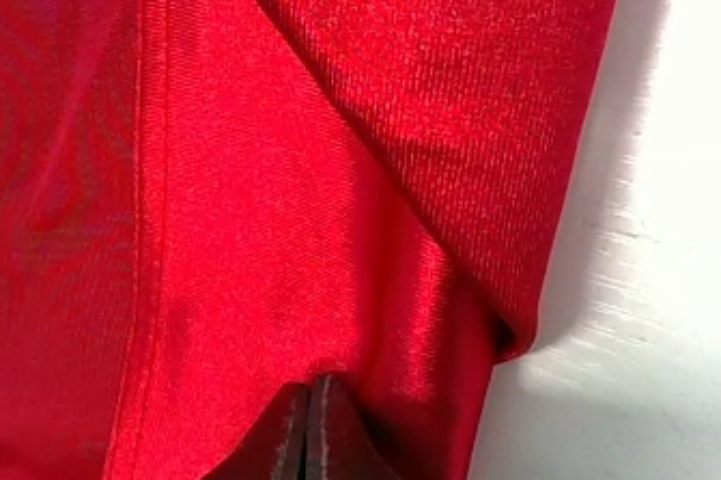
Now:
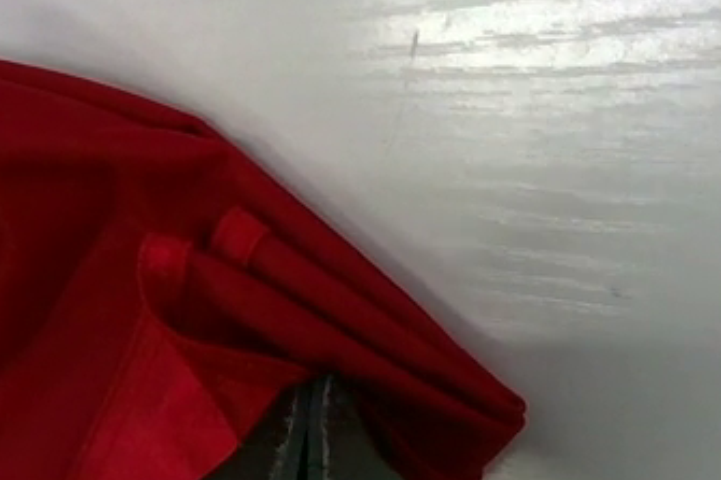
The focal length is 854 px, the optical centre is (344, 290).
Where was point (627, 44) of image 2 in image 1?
out of view
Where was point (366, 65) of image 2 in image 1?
out of view
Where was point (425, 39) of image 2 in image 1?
out of view
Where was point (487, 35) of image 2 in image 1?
out of view
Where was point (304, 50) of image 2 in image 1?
out of view
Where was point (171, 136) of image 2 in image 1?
out of view
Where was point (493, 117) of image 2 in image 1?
out of view
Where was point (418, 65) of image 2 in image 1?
out of view
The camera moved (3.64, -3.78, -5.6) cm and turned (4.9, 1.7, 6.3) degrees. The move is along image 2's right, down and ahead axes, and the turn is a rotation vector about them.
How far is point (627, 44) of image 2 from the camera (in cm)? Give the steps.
In image 1: out of view, so can't triangulate
Estimated depth ≈ 12.3 cm
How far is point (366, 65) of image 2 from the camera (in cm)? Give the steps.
In image 1: out of view, so can't triangulate
Estimated depth ≈ 14.6 cm
